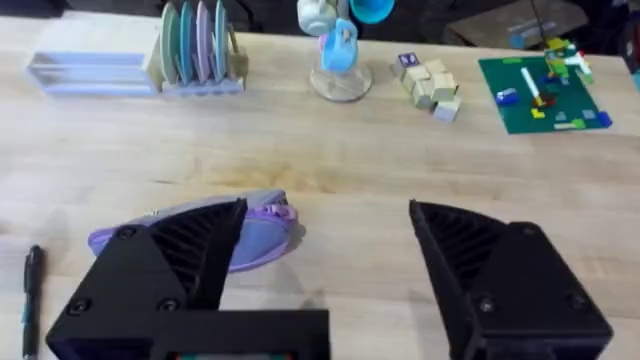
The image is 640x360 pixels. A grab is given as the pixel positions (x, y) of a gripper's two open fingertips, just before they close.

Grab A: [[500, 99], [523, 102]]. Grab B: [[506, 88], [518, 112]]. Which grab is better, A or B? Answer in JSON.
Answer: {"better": "B", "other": "finger_hits_object"}

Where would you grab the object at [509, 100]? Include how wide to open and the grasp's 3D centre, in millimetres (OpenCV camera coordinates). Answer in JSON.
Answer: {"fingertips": [[499, 88], [516, 112]], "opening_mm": 52, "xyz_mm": [294, -120, 587]}

